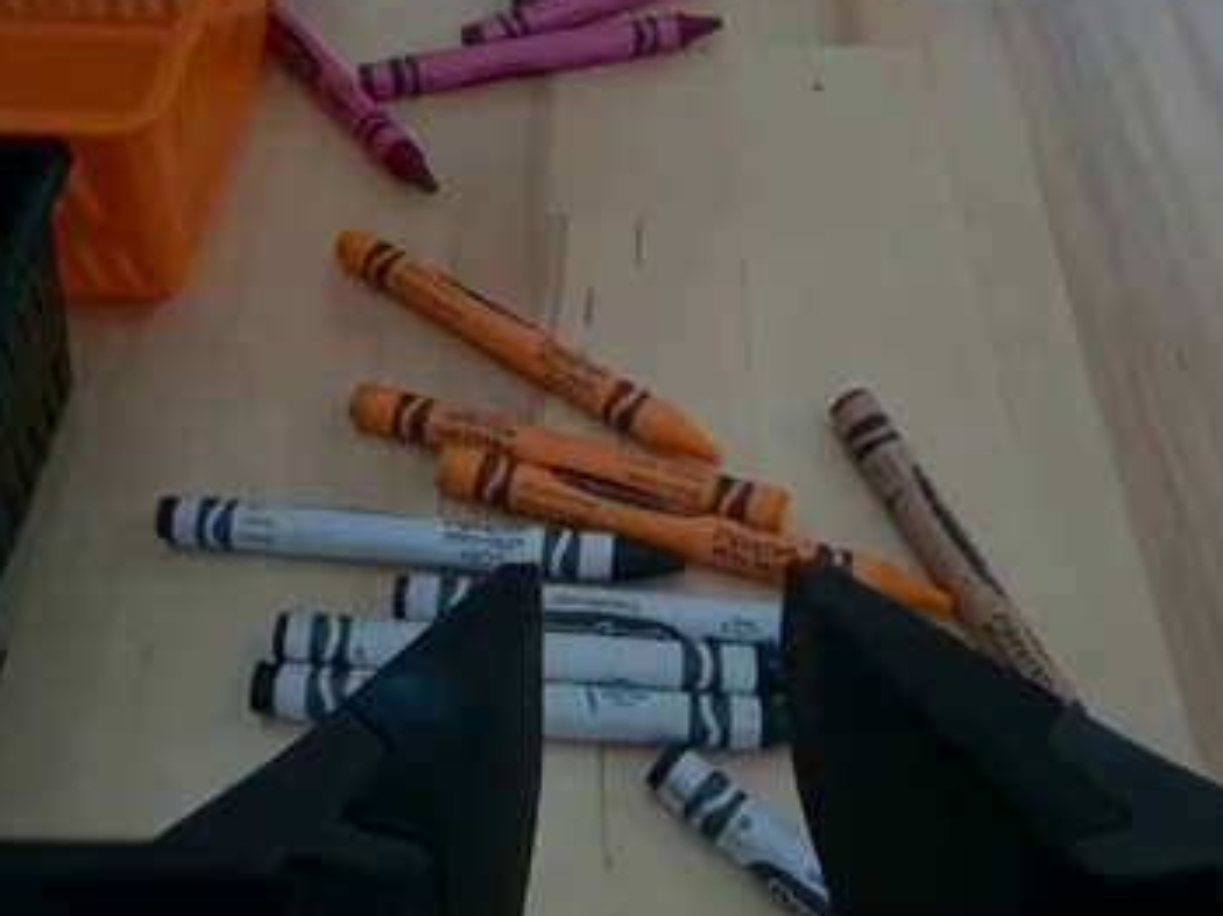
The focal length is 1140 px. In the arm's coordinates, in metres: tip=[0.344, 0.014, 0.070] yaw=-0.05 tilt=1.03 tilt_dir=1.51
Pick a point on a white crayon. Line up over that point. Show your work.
White crayon: at (679, 662)
Going straight down, the gripper lands at: (617, 866)
Gap right in the image ≈ 0.010 m
Gap up in the image ≈ 0.031 m
Image right, in the arm's axes = (cos(yaw), sin(yaw)) = (cos(-0.05), sin(-0.05)) = (0.999, -0.050)
Image up, in the arm's axes = (-sin(yaw), cos(yaw)) = (0.050, 0.999)
Move = gap right * image right + gap up * image up = 0.010 * (0.999, -0.050) + 0.031 * (0.050, 0.999) = (0.012, 0.030) m
Goal = tip + move = (0.344, 0.014) + (0.012, 0.030) = (0.356, 0.044) m
Length of the move = sqrt(0.012^2 + 0.030^2) = 0.032 m
Already lined up (within 0.02 m)? 0.032 >= 0.02, so no
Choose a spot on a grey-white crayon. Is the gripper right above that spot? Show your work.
Grey-white crayon: at (697, 791)
Going straight down, the gripper lands at: (617, 866)
Gap right in the image ≈ 0.013 m
Gap up in the image ≈ 0.010 m
Image right, in the arm's axes = (cos(yaw), sin(yaw)) = (cos(-0.05), sin(-0.05)) = (0.999, -0.050)
Image up, in the arm's axes = (-sin(yaw), cos(yaw)) = (0.050, 0.999)
Move = gap right * image right + gap up * image up = 0.013 * (0.999, -0.050) + 0.010 * (0.050, 0.999) = (0.013, 0.009) m
Goal = tip + move = (0.344, 0.014) + (0.013, 0.009) = (0.357, 0.023) m
Length of the move = sqrt(0.013^2 + 0.009^2) = 0.016 m
Lined up (within 0.02 m)? 0.016 < 0.02, so yes
